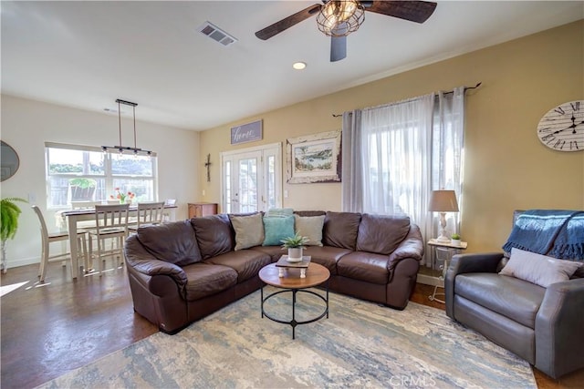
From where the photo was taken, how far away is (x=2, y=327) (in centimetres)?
215

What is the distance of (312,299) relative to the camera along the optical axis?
2.69 meters

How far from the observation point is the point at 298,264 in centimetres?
223

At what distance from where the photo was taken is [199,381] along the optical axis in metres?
1.56

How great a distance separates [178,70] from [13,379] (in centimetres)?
320

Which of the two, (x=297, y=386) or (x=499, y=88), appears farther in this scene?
(x=499, y=88)

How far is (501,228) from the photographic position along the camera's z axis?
2.61 meters

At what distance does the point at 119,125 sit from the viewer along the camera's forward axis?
4.94m

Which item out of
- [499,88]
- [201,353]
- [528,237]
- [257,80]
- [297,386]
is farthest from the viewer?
[257,80]

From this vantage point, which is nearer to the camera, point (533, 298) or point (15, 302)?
point (533, 298)

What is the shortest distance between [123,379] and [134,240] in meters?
1.25

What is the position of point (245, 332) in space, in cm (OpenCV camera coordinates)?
(-39, 118, 207)

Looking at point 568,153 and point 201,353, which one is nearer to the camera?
point 201,353

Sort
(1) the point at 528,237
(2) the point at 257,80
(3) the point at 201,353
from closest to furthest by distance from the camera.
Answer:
(3) the point at 201,353
(1) the point at 528,237
(2) the point at 257,80

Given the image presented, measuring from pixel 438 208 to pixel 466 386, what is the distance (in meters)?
1.58

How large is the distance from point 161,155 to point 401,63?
5.15m

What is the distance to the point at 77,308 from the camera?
2521 millimetres

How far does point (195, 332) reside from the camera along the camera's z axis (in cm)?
208

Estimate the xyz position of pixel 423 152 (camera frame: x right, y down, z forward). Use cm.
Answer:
(159, -51, 293)

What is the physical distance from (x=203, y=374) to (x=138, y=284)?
1.12 metres

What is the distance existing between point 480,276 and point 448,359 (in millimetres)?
774

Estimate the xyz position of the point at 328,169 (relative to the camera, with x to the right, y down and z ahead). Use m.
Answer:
(0.60, -0.40, 3.94)

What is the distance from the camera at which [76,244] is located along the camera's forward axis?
3355 millimetres
